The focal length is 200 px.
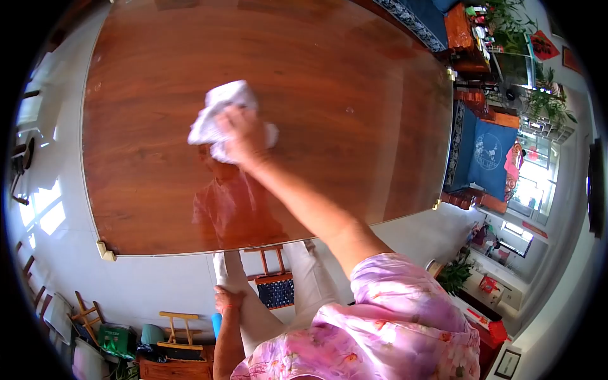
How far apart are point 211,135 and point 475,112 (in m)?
2.118

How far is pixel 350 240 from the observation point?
303 mm

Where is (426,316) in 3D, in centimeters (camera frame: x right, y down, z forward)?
(11.7, 12.6, 13.3)

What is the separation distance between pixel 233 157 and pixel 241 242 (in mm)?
472

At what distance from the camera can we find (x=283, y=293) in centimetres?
93.3

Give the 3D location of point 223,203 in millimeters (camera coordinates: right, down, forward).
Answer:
(-357, 68, 776)

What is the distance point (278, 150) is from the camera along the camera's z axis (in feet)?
1.505

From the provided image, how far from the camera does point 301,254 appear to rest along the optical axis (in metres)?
0.724

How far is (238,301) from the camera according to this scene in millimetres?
486

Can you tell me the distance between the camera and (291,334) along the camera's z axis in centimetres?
25.2

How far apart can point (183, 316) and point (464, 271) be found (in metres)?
3.604

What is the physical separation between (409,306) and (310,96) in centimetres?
47.4

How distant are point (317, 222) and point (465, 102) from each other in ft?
5.494

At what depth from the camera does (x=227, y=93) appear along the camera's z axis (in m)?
0.331

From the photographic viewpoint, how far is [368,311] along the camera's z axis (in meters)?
0.185

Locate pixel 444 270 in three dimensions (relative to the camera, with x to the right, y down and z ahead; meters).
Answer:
(2.189, 1.321, 2.335)

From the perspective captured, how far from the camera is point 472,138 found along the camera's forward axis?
1.319m
